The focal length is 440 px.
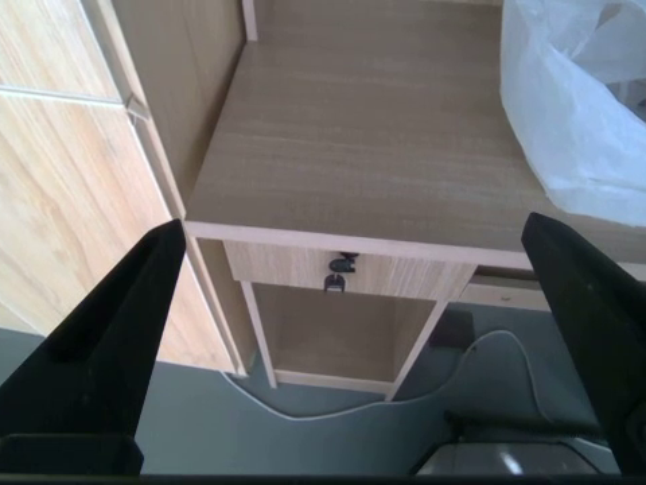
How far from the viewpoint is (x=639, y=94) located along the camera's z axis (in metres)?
0.580

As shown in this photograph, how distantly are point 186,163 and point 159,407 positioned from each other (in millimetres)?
721

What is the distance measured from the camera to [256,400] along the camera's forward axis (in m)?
1.031

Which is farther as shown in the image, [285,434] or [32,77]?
[285,434]

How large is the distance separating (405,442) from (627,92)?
776 mm

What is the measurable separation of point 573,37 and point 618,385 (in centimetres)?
58.2

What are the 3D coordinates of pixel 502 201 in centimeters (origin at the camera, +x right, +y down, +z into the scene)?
(18.9, -4.3, 48.4)

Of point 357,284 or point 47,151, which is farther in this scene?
point 357,284

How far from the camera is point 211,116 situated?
0.562 meters

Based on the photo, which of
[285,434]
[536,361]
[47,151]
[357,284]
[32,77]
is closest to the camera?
[32,77]

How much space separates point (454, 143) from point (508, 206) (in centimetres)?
10.2

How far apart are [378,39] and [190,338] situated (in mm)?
607

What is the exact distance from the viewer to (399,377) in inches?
35.26

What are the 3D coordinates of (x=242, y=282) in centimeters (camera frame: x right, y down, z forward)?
(-11.1, 5.6, 61.4)

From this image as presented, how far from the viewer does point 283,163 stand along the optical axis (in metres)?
0.501

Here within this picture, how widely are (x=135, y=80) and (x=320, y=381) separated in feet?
2.571

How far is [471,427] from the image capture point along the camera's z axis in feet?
3.311

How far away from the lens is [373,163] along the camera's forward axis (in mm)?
507

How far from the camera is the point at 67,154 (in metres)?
0.452

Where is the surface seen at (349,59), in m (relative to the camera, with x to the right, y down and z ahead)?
(0.034, -0.247, 0.618)

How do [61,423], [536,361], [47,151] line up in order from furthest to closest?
[536,361] → [47,151] → [61,423]

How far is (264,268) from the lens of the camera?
0.541m

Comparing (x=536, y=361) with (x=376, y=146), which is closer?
(x=376, y=146)
